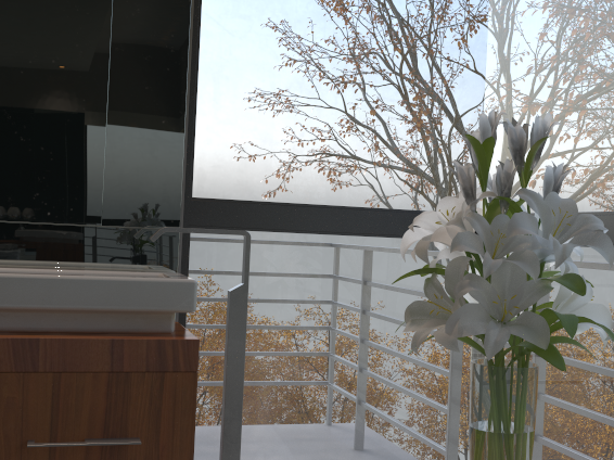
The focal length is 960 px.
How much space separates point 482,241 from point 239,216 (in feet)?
4.13

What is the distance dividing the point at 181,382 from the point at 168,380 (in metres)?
0.03

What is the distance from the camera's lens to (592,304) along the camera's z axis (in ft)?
6.27

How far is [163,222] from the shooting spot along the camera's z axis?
9.57 ft

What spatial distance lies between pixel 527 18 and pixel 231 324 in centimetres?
331

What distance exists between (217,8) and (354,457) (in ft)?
14.0

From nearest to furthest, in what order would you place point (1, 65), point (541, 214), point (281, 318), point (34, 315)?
point (541, 214)
point (34, 315)
point (1, 65)
point (281, 318)

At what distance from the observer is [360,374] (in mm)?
8886

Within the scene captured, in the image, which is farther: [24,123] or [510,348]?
[24,123]

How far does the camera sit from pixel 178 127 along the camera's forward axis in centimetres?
293

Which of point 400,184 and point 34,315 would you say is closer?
point 34,315

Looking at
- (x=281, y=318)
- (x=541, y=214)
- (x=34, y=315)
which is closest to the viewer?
(x=541, y=214)

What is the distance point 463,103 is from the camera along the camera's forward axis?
598 cm

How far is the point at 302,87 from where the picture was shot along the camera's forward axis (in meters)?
5.59

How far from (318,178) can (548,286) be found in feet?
12.6

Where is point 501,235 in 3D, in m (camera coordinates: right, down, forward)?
(0.38, 0.01, 1.87)

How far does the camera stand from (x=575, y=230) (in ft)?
6.12

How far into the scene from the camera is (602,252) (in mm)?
1801

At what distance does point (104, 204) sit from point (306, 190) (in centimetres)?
274

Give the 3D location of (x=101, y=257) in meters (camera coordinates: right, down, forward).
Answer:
(-0.60, 0.08, 2.88)

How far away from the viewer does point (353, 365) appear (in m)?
8.62

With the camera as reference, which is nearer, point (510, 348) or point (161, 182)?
point (510, 348)

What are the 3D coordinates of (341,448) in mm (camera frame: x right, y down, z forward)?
(307, 1947, 8573)
